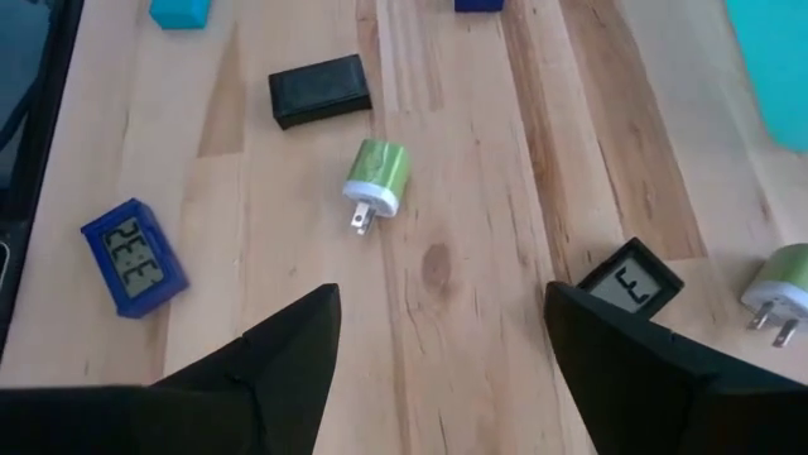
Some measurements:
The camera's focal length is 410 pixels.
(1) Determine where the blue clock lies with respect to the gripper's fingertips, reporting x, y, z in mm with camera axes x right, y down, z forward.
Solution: (-164, 6, 121)
